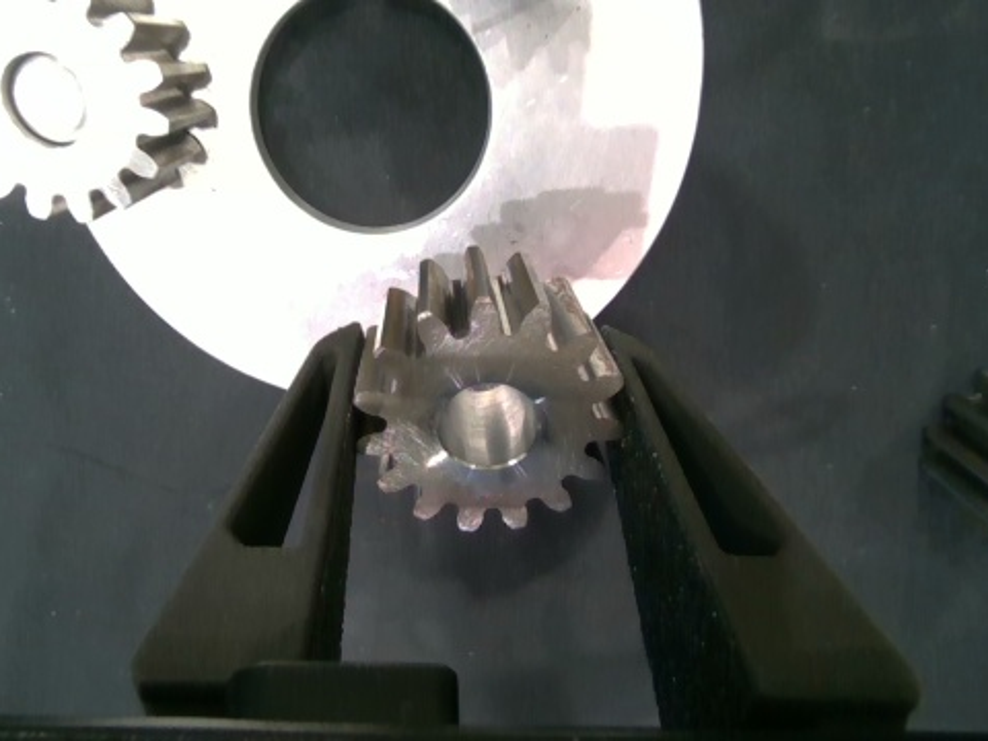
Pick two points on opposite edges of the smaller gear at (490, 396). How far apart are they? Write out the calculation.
True size ≈ 4.7 cm
Opposite edges: (459, 528), (523, 259)
Size in pixels = √((523 - 459)² + (528 - 259)²) = 277 px
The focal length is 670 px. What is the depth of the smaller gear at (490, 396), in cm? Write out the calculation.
Distance from the camera = focal length × true size / size in pixels = 670 × 4.7 / 277 = 11.4 cm
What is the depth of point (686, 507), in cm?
8.3
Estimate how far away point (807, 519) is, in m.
0.195
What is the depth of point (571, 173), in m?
0.148
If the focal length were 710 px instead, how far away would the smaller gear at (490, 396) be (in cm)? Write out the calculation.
Distance from the camera = focal length × true size / size in pixels = 710 × 4.7 / 277 = 12.0 cm
